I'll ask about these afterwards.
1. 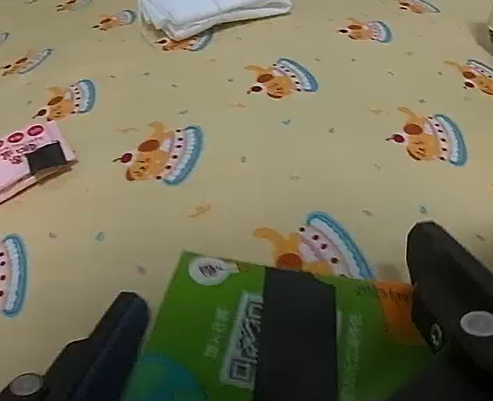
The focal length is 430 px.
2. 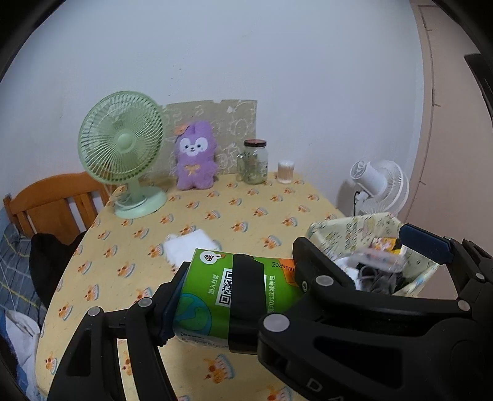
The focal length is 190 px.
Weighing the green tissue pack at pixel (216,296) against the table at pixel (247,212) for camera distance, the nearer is the green tissue pack.
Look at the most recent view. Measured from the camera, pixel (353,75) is 559 mm away.
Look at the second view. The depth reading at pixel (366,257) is 266 mm.
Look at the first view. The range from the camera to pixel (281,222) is 148 mm.
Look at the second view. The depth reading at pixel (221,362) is 183 mm.
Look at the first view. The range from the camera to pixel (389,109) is 192 mm.
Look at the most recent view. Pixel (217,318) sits 76 mm from the camera.
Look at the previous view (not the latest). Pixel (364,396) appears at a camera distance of 78 mm.
